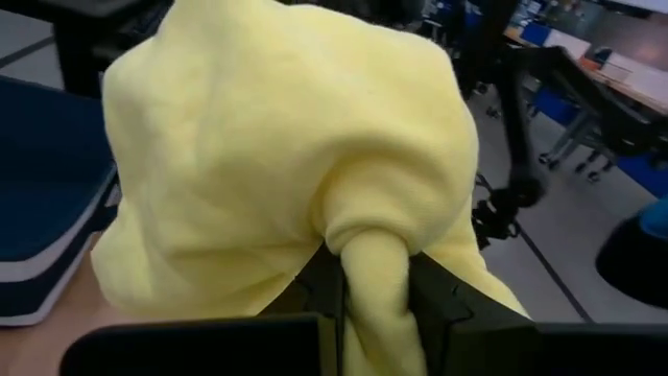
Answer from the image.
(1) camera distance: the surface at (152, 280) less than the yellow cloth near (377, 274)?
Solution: No.
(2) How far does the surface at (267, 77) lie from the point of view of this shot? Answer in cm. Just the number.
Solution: 8.7
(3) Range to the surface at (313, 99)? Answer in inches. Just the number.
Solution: 3.3
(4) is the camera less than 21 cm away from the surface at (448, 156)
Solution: Yes.
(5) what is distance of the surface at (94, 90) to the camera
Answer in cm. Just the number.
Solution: 78.2
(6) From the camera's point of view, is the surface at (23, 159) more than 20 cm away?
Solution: Yes.
